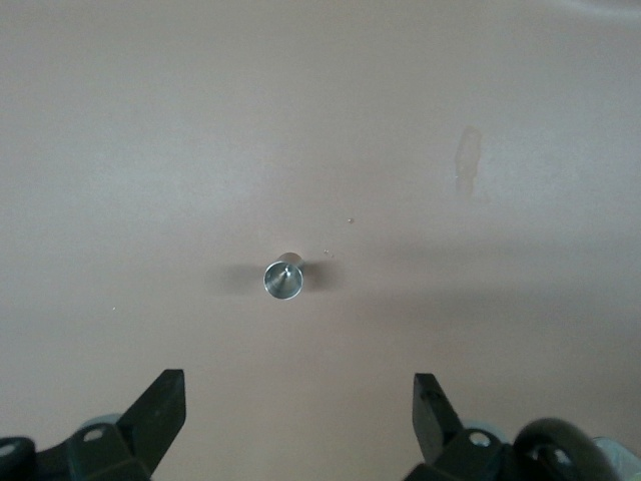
Does the shiny silver jigger at (283, 276) sit on the left-hand side of the gripper in this picture?
yes
The shiny silver jigger at (283, 276): still ahead of the fingertips after they advance 60 centimetres in the direction they face?
no
